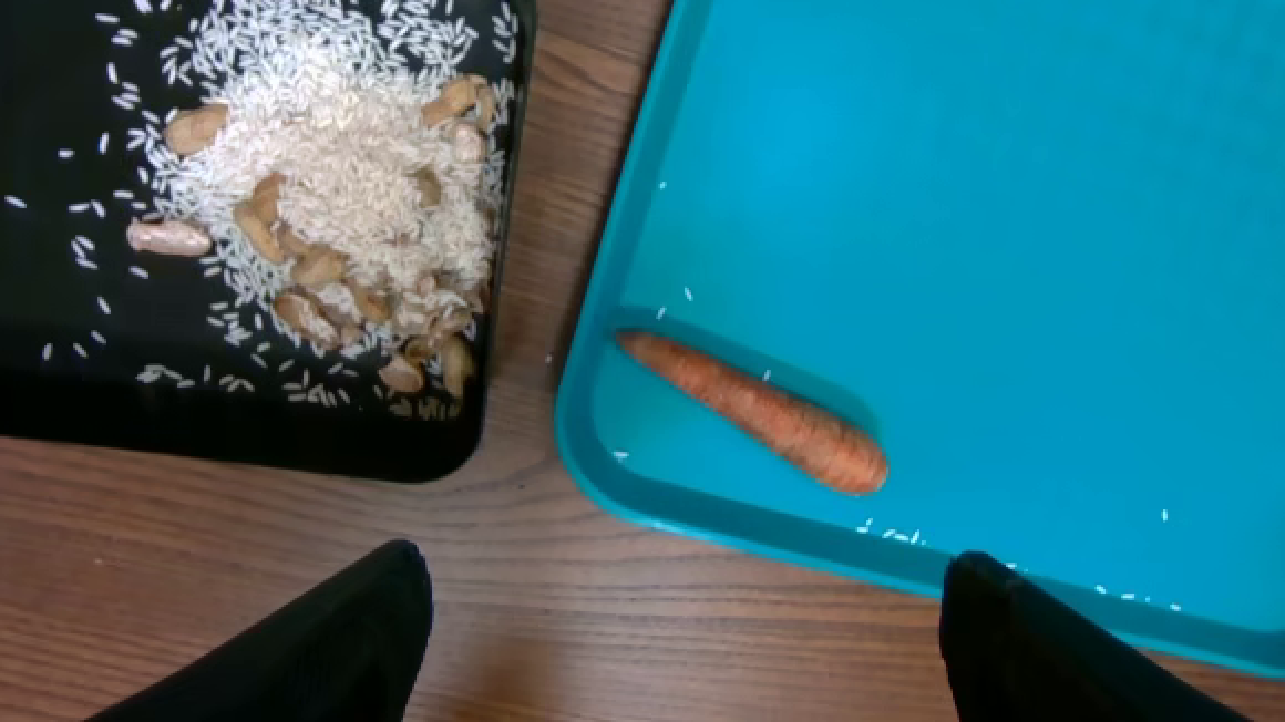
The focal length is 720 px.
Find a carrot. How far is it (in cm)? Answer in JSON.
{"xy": [798, 430], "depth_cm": 28.5}
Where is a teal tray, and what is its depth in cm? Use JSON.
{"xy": [1004, 200], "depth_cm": 29.6}
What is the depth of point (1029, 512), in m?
0.329
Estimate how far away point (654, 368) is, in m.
0.284
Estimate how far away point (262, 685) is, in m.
0.060
